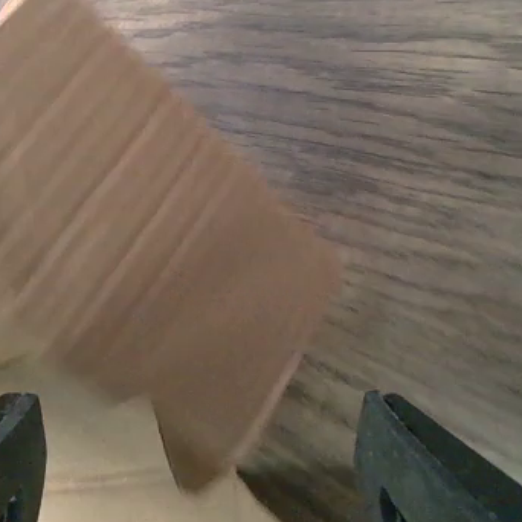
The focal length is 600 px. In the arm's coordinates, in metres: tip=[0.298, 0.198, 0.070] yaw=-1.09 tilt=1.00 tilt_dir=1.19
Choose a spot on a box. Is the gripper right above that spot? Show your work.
Box: at (52, 212)
Spot straight below the gripper: (395, 410)
Error right in the image ≈ -0.027 m
Error up in the image ≈ 0.038 m
Image right, in the arm's axes = (cos(yaw), sin(yaw)) = (cos(-1.09), sin(-1.09)) = (0.462, -0.887)
Image up, in the arm's axes = (-sin(yaw), cos(yaw)) = (0.887, 0.462)
Move = error right · image right + error up · image up = -0.027 · (0.462, -0.887) + 0.038 · (0.887, 0.462) = (0.021, 0.042) m
New position = tip + move = (0.298, 0.198) + (0.021, 0.042) = (0.319, 0.240) m
Distance to move = √(0.021² + 0.042²) = 0.047 m
Lined up (within 0.02 m)? 0.047 ≥ 0.02, so no
